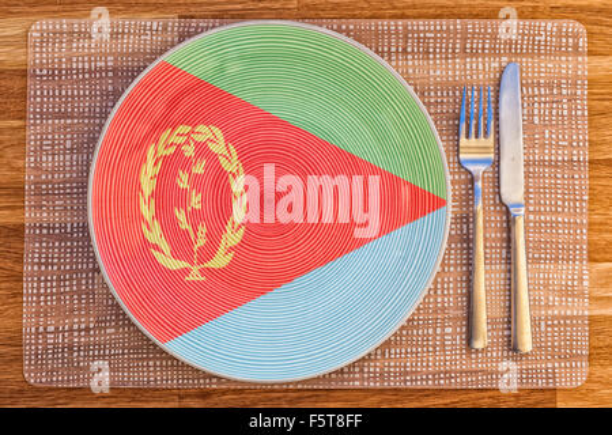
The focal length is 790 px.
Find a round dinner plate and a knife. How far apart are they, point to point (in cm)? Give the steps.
Round dinner plate: at (268, 201), depth ≈ 60.1 cm
Knife: at (516, 200), depth ≈ 59.7 cm
Gap across the image ≈ 18.8 cm
Depth gap = 60.1 - 59.7 = 0.4 cm
Total distance = √(gap across the image² + depth gap²) = √(18.8² + 0.4²) = 18.8 cm
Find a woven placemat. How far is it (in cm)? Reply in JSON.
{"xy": [439, 321], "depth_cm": 60.2}
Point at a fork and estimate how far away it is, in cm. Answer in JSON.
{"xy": [476, 165], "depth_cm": 60.1}
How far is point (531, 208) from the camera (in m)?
0.606
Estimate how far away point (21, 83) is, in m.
0.613
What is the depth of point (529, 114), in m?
0.608
